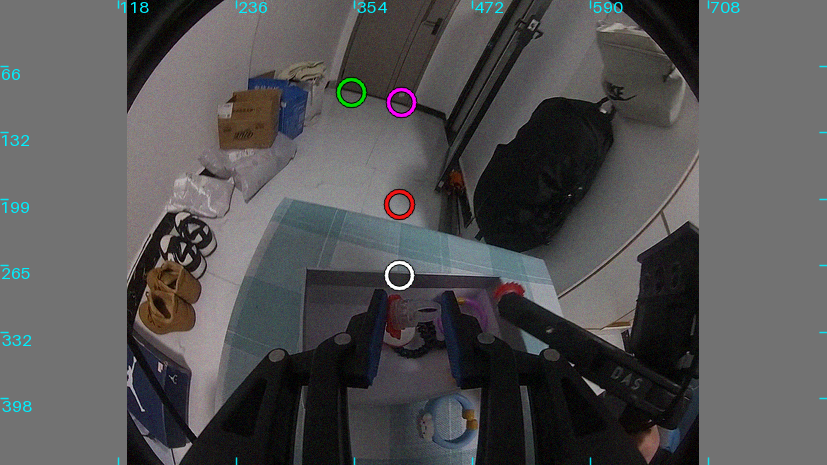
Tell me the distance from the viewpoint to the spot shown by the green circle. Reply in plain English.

Roughly 1834 millimetres.

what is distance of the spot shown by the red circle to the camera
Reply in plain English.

It's roughly 984 millimetres from the lens.

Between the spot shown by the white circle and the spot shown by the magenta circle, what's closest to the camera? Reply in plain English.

That's the spot shown by the white circle.

